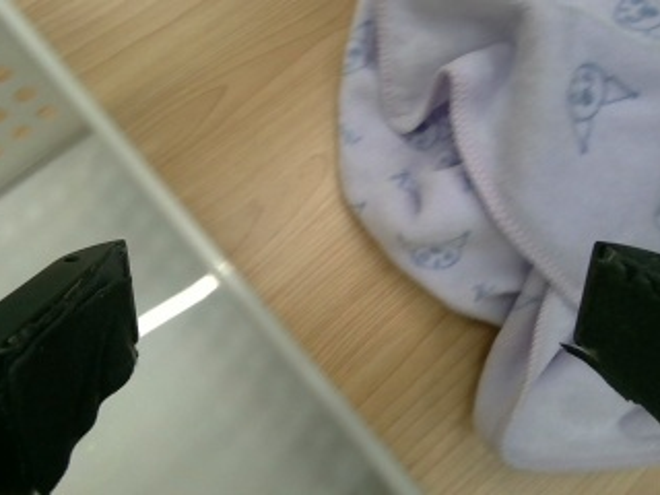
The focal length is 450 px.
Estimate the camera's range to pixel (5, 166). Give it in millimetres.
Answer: Around 205 mm.
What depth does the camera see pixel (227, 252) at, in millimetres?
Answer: Looks like 218 mm.
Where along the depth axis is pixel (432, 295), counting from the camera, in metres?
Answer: Close to 0.220 m.
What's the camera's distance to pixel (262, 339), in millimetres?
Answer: 212 mm.
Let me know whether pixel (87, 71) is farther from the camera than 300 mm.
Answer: no
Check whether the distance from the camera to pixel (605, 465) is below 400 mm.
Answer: yes
